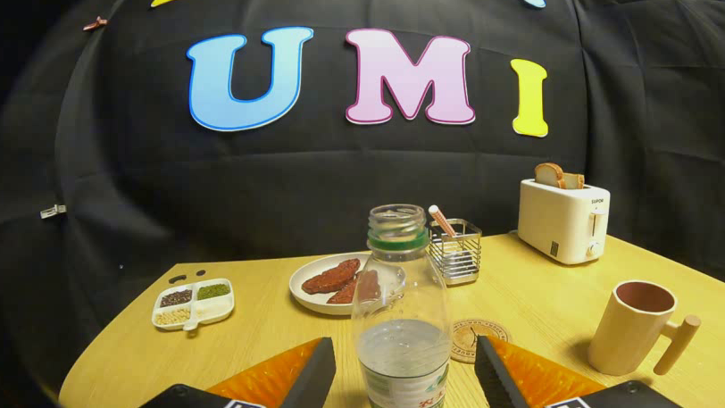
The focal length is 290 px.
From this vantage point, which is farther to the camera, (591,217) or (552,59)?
(552,59)

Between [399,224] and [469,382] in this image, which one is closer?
[399,224]

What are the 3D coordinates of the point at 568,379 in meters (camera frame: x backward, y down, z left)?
(-0.070, 0.077, -0.075)

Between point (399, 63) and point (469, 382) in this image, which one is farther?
point (399, 63)

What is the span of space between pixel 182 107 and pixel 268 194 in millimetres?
335

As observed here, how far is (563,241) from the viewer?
17.54 inches

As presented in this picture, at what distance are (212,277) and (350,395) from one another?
45.6cm

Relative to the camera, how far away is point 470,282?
1.477 ft

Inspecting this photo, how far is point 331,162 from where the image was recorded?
65.1 cm

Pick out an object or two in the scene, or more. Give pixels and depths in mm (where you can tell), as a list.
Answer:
- clear plastic bottle (404, 328)
- wire basket (455, 252)
- beige cup (629, 328): 149 mm
- wooden table (252, 337): 340 mm
- round coaster (470, 334): 296 mm
- white toaster (564, 219): 441 mm

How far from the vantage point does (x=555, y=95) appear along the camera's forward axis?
2.498 ft

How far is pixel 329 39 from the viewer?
60.1cm

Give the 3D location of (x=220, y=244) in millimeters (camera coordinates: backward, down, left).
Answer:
(-647, 103, 351)

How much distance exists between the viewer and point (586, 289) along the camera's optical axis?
13.55 inches

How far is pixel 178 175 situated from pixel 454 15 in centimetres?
87.1

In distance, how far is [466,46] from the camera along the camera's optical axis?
66.5 centimetres

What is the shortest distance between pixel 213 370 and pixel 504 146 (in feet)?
2.788

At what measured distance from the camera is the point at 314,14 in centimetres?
58.0
